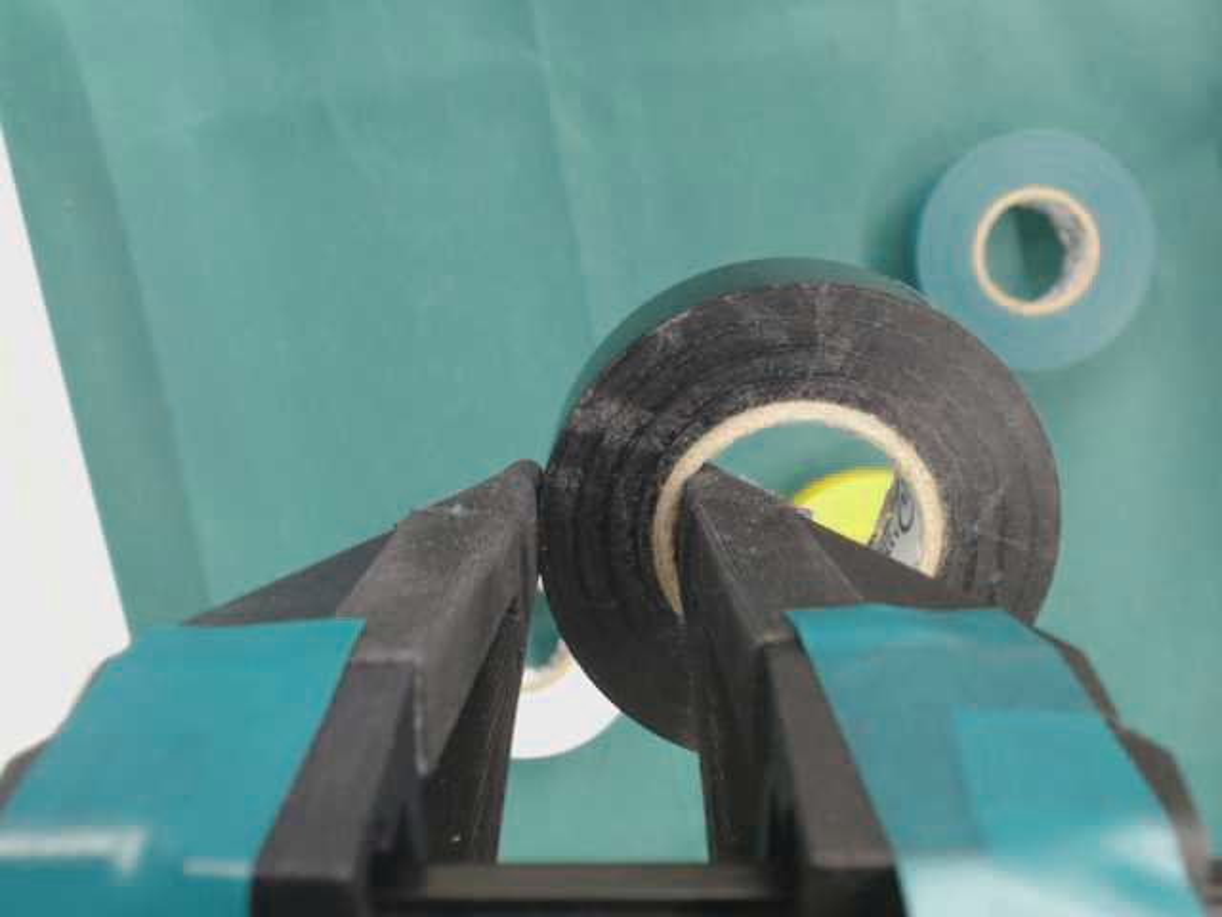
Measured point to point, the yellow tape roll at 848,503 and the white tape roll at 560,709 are 11.0 cm apart.
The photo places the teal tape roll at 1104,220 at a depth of 36.5 cm.
